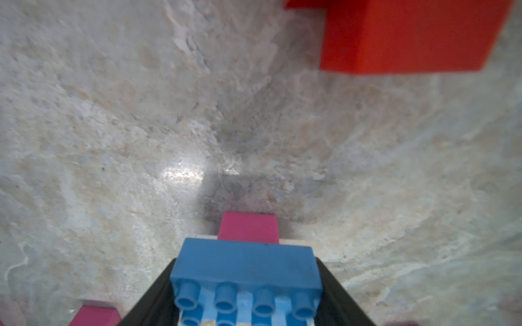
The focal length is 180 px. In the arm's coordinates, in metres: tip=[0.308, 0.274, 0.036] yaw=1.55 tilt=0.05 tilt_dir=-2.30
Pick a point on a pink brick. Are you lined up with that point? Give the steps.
Pink brick: pixel (248, 227)
Where the gripper would land: (252, 232)
Error right in the picture ~ -0.001 m
Error up in the picture ~ 0.014 m
Picture right, in the arm's axes = (cos(yaw), sin(yaw)) = (cos(1.55), sin(1.55)) = (0.021, 1.000)
Picture up, in the arm's axes = (-sin(yaw), cos(yaw)) = (-1.000, 0.021)
Move = error right * picture right + error up * picture up = -0.001 * (0.021, 1.000) + 0.014 * (-1.000, 0.021) = (-0.014, -0.001) m
Goal = tip + move = (0.308, 0.274) + (-0.014, -0.001) = (0.294, 0.273) m
Distance to move = sqrt((-0.014)**2 + (-0.001)**2) = 0.014 m
Lined up (within 0.02 m)? 0.014 < 0.02, so yes
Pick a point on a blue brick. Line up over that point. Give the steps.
Blue brick: pixel (242, 257)
Where the gripper would land: (252, 232)
Error right in the picture ~ -0.002 m
Error up in the picture ~ 0.021 m, after correcting for the viewing angle (in raw pixels, the point is below the landing spot)
Picture right, in the arm's axes = (cos(yaw), sin(yaw)) = (cos(1.55), sin(1.55)) = (0.021, 1.000)
Picture up, in the arm's axes = (-sin(yaw), cos(yaw)) = (-1.000, 0.021)
Move = error right * picture right + error up * picture up = -0.002 * (0.021, 1.000) + 0.021 * (-1.000, 0.021) = (-0.021, -0.002) m
Goal = tip + move = (0.308, 0.274) + (-0.021, -0.002) = (0.287, 0.272) m
Distance to move = sqrt((-0.021)**2 + (-0.002)**2) = 0.021 m
Lined up before moving (within 0.02 m)? 0.021 >= 0.02, so no
